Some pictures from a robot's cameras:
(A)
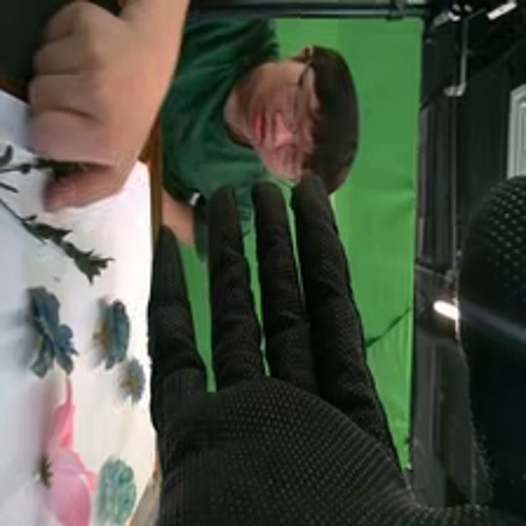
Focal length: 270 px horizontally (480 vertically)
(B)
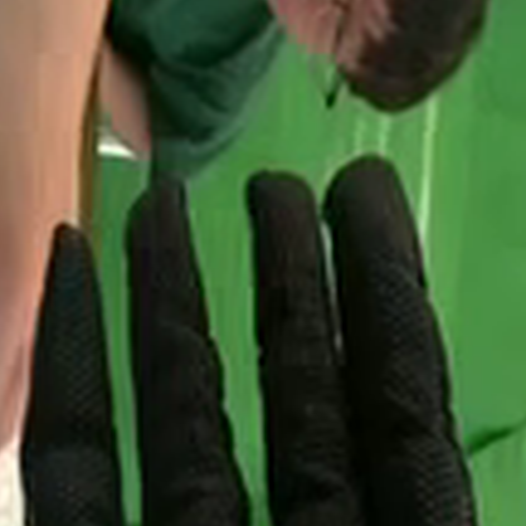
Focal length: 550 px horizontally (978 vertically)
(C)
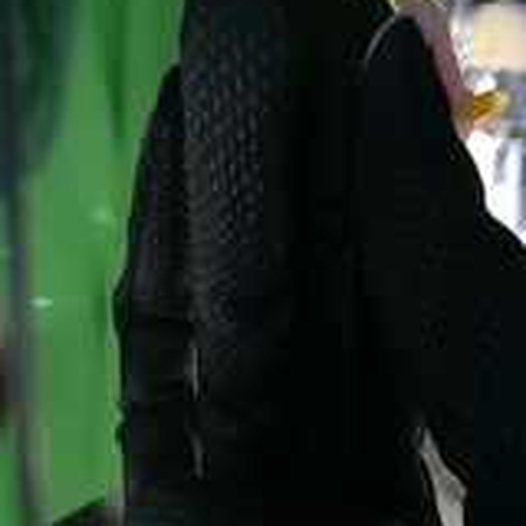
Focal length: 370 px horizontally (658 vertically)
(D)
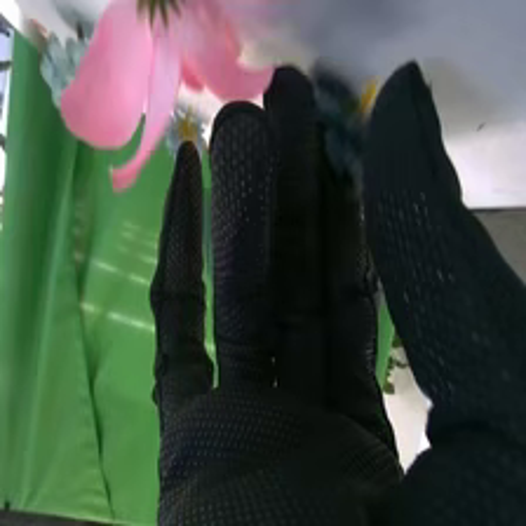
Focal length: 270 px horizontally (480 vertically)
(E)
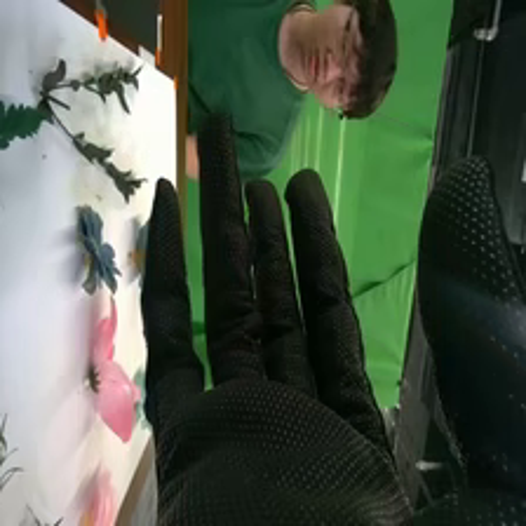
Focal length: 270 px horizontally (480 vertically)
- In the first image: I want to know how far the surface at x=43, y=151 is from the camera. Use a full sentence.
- The camera sees the surface at x=43, y=151 at a depth of 0.2 meters.
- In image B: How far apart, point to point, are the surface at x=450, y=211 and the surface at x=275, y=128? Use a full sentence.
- distance from the surface at x=450, y=211 to the surface at x=275, y=128 is roughly 0.6 meters
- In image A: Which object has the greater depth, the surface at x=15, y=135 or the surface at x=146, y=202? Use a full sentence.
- Given the surface at x=15, y=135 and the surface at x=146, y=202, the farther one from the lens is the surface at x=146, y=202.
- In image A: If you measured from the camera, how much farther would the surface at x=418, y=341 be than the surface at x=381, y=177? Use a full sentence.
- Relative to the surface at x=381, y=177, the surface at x=418, y=341 is further back by 1.5 meters.
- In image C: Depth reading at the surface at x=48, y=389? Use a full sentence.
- Along the camera's viewing axis, the surface at x=48, y=389 is 1.3 meters out.
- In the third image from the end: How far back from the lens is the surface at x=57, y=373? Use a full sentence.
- Relative to the camera, the surface at x=57, y=373 sits at a depth of 1.3 meters.
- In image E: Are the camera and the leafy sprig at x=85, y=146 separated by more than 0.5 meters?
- No
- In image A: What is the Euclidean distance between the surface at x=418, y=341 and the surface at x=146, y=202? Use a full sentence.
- The straight-line distance between the surface at x=418, y=341 and the surface at x=146, y=202 is 3.3 meters.
